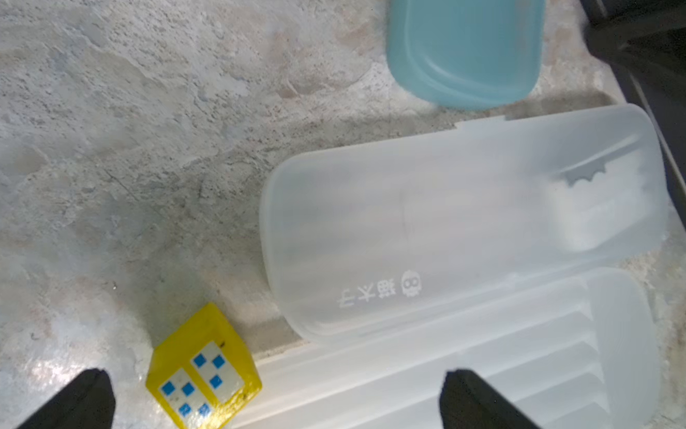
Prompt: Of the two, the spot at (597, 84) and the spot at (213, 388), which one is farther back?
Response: the spot at (597, 84)

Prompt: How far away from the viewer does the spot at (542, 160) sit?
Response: around 20.2 centimetres

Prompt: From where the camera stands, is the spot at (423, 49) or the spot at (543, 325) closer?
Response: the spot at (423, 49)

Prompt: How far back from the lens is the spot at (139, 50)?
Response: around 12.5 centimetres

